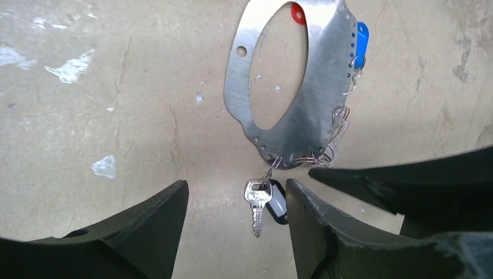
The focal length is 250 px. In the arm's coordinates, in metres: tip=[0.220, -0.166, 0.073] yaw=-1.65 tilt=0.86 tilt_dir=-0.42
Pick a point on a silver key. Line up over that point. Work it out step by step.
Silver key: pixel (257, 197)
Where the gripper would land: (212, 169)
Offset right in the image ≈ 0.042 m
Offset up in the image ≈ -0.027 m
Image right, in the arm's axes = (cos(yaw), sin(yaw)) = (cos(-1.65), sin(-1.65)) = (-0.079, -0.997)
Image up, in the arm's axes = (-sin(yaw), cos(yaw)) = (0.997, -0.079)
Move = offset right × image right + offset up × image up = 0.042 × (-0.079, -0.997) + (-0.027) × (0.997, -0.079) = (-0.030, -0.040) m
New position = tip + move = (0.220, -0.166) + (-0.030, -0.040) = (0.190, -0.206) m
Distance to move = √((-0.030)² + (-0.040)²) = 0.050 m
Lined up before moving (within 0.02 m)? 0.050 ≥ 0.02, so no
